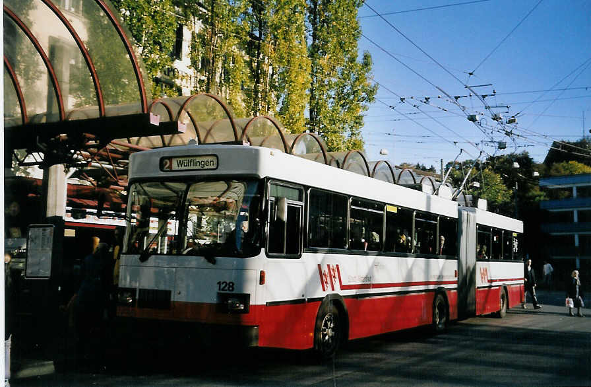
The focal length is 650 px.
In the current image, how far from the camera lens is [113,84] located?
14164mm

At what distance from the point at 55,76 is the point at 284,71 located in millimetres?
14869

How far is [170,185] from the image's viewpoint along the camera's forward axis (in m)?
8.88

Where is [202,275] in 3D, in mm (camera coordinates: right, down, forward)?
(-1194, 1049, 8320)

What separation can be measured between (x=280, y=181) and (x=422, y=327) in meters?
8.62

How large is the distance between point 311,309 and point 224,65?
1653 cm

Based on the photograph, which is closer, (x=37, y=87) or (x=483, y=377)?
(x=483, y=377)

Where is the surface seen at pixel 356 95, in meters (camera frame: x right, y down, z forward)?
(2.68, -4.30, 28.33)

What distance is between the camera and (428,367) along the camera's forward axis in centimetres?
959

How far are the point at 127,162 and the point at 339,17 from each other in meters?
15.1

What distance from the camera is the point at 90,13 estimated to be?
1344cm

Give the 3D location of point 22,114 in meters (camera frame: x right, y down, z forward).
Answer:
(-5.32, -1.53, 12.57)

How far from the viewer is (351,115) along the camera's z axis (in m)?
28.2

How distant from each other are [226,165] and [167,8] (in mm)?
13595

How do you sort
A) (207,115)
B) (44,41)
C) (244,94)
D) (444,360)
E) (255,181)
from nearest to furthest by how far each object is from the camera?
1. (255,181)
2. (444,360)
3. (44,41)
4. (207,115)
5. (244,94)

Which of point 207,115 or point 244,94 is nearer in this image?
point 207,115

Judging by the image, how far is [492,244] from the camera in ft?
60.4

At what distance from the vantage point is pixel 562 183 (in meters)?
63.8

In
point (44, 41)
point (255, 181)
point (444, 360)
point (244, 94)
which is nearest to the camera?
point (255, 181)

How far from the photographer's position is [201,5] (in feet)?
79.4

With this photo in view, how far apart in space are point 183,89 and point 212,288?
19.3 metres

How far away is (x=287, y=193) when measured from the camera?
898 centimetres
